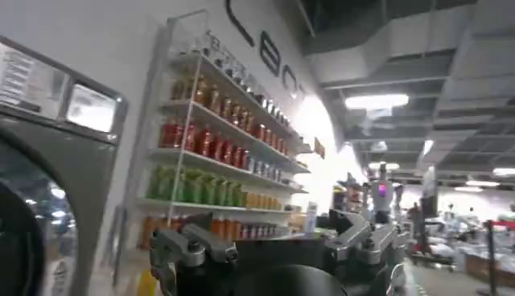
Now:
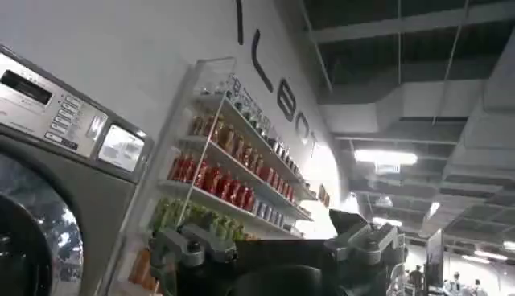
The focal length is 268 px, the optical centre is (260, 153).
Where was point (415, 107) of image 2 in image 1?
[403, 45]
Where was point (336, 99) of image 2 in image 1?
[321, 47]
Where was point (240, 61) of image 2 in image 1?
[213, 15]
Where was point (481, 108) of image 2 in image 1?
[470, 36]
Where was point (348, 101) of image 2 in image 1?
[333, 48]
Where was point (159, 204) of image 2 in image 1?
[154, 174]
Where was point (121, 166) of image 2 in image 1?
[94, 127]
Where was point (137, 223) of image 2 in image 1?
[134, 194]
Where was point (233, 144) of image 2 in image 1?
[219, 104]
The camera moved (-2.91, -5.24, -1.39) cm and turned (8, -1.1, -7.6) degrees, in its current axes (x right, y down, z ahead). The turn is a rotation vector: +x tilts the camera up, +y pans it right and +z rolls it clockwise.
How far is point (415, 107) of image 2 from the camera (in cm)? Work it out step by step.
Match in image 1: (403, 45)
Lens distortion: small
With the camera's turn undone = (403, 45) rotated by (-8, 1.1, 7.6) degrees = (414, 105)
Shift in y = 105 − 107 = -2 px, too small to triangulate
Estimated depth ≈ 479.5 cm
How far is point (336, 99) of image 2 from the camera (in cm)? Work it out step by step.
Match in image 1: (321, 47)
Lens distortion: small
With the camera's turn undone = (321, 47) rotated by (-8, 1.1, 7.6) degrees = (334, 97)
Shift in x = 334 − 336 = -2 px, too small to triangulate
Estimated depth ≈ 477.5 cm
